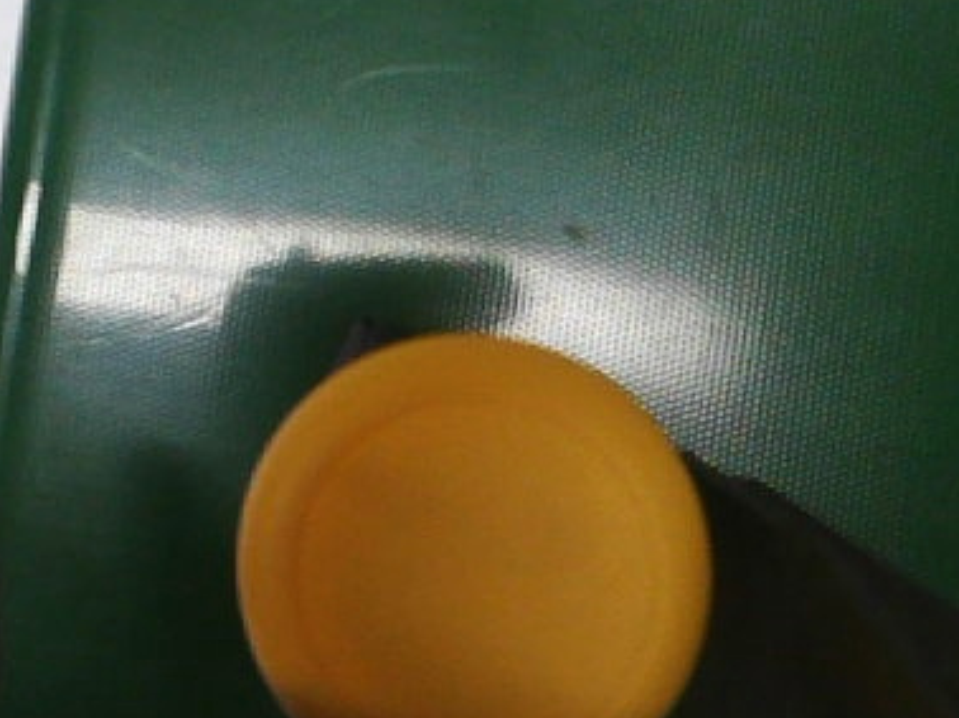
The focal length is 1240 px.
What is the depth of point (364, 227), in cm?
17.8
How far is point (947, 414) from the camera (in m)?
0.172
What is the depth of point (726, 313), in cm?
17.4
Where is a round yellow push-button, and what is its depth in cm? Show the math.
Position in the image: (475, 561)
Opposite edges: (239, 572), (709, 572)
Size in pixels = 709 - 239 = 470 px
True size: about 4.2 cm
Depth = focal length * true size / size in pixels = 1240 * 4.2 / 470 = 11.1 cm
